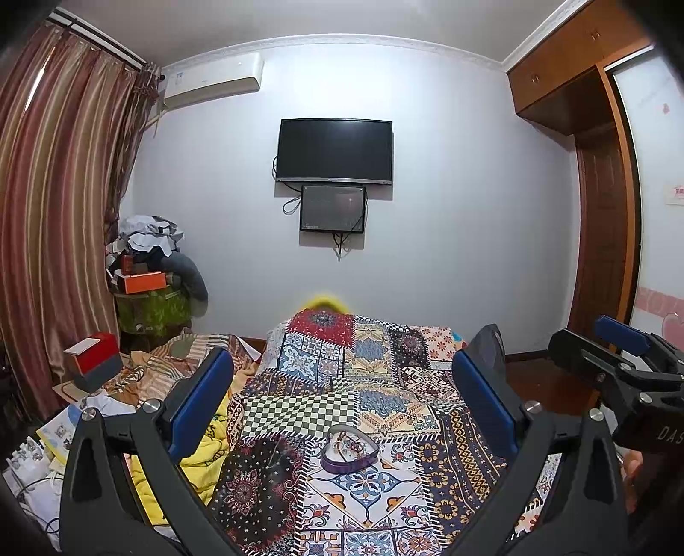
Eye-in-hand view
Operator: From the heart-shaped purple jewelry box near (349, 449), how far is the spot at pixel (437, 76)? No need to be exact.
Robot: 2.2 m
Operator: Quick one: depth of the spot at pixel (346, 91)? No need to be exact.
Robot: 1.5 m
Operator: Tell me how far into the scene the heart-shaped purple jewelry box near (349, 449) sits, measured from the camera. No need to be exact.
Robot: 0.4 m
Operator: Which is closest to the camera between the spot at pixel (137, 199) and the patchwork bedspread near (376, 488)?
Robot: the patchwork bedspread near (376, 488)
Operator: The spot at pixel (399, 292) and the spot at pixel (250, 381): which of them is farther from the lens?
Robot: the spot at pixel (399, 292)
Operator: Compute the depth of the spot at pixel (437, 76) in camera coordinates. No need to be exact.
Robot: 1.4 m
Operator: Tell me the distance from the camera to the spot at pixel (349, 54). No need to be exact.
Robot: 1.4 m
